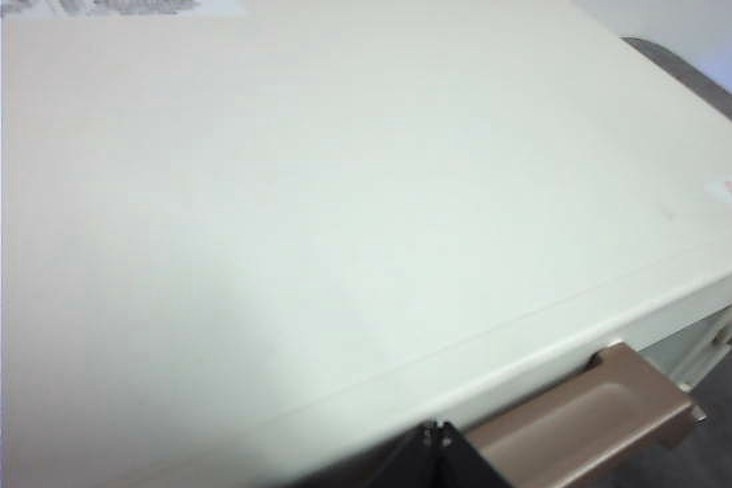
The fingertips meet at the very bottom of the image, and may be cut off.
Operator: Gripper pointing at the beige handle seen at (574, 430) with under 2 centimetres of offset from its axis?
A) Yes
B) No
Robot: B)
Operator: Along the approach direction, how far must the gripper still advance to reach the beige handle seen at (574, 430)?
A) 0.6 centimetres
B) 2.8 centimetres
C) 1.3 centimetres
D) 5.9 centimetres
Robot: B)
